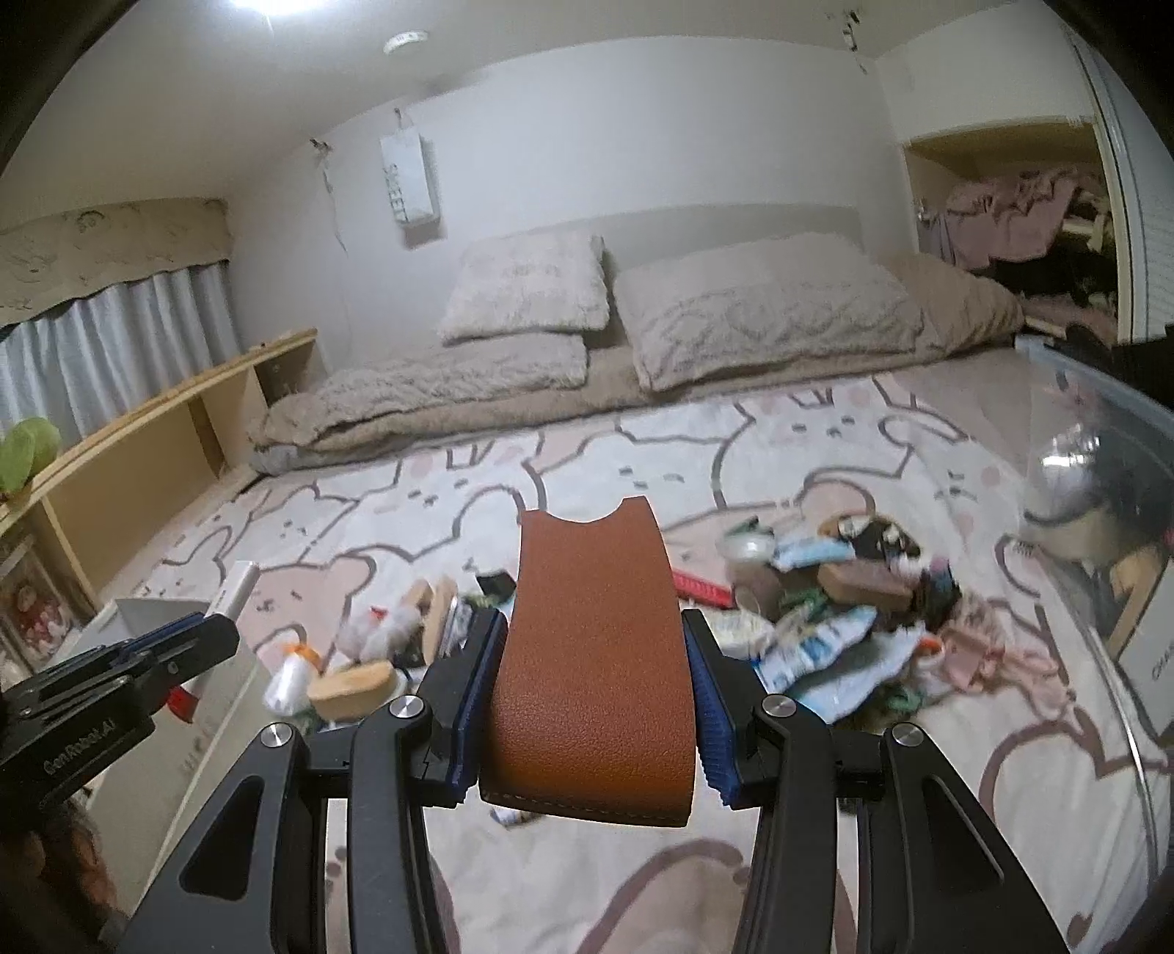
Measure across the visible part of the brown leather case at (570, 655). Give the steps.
True size ≈ 4.2 cm
Edge pixels: (502, 649), (689, 666)
Size in the image = √((689 - 502)² + (666 - 649)²) = 188 px
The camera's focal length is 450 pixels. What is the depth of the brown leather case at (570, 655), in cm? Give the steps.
Depth = focal length · true size / size in the image = 450 · 4.2 / 188 = 10.1 cm
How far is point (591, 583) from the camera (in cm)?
11.7
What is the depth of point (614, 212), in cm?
104.0
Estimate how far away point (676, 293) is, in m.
0.88
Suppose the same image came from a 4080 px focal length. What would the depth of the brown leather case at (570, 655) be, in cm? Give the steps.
Depth = focal length · true size / size in the image = 4080 · 4.2 / 188 = 91.1 cm
